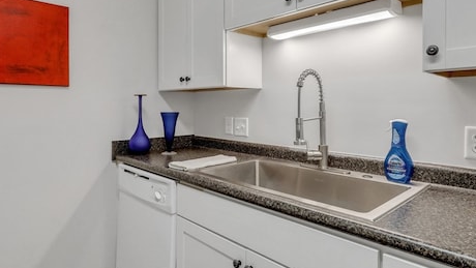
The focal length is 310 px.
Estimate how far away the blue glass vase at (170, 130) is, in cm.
208.8
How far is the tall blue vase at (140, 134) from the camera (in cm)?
197.4
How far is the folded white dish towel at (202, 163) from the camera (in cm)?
163.3
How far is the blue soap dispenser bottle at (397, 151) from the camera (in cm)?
127.6
